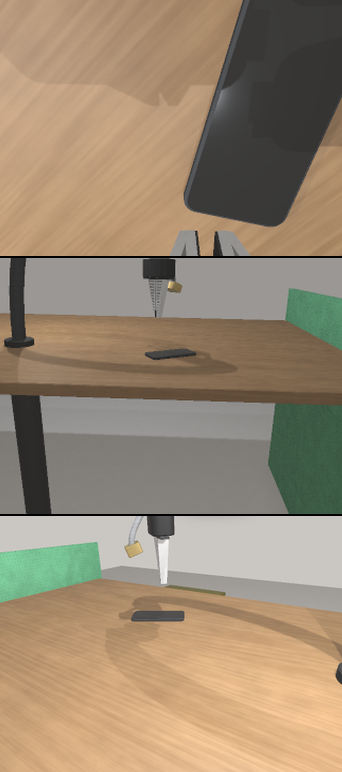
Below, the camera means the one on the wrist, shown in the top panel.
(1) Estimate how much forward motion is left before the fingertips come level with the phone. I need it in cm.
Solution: Roughly 9.9 cm
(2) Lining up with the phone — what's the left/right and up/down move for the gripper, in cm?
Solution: Right 4.9 cm, up 2.6 cm
